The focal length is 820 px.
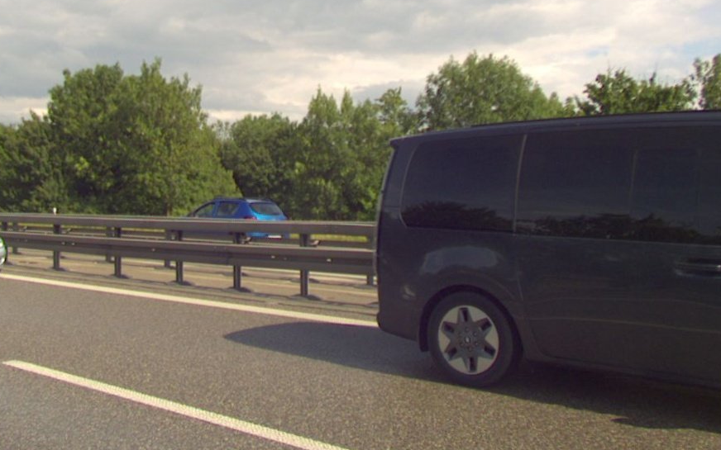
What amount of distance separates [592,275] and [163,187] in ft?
163

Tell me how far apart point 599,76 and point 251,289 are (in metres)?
24.7

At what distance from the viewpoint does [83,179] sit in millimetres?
58611

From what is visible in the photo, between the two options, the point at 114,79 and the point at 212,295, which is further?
the point at 114,79

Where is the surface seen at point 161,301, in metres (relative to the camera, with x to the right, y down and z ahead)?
(-2.63, 1.00, 10.71)

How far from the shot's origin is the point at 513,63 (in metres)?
45.3

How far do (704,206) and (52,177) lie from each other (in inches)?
2348

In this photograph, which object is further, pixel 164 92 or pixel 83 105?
pixel 83 105

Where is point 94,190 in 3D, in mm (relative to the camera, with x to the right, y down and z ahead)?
(-20226, -2506, 60499)

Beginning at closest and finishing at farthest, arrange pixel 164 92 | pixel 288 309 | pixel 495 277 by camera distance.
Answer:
1. pixel 495 277
2. pixel 288 309
3. pixel 164 92

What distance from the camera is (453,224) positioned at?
6.53 meters

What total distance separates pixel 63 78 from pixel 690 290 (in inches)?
2467

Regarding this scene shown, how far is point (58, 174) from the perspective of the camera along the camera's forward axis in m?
58.8

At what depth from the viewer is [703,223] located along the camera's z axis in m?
5.55

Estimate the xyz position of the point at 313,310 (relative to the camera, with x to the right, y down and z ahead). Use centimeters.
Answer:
(-61, 103, 1045)

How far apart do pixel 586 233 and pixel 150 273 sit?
36.7 feet

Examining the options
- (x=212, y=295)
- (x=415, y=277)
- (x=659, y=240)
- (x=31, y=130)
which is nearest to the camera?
(x=659, y=240)

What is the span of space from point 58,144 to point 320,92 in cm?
2568

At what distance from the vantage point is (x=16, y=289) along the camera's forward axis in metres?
12.3

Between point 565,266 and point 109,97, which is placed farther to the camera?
point 109,97

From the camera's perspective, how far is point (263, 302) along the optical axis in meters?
10.9

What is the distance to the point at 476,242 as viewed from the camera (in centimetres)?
635

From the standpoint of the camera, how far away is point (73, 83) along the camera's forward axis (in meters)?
61.2
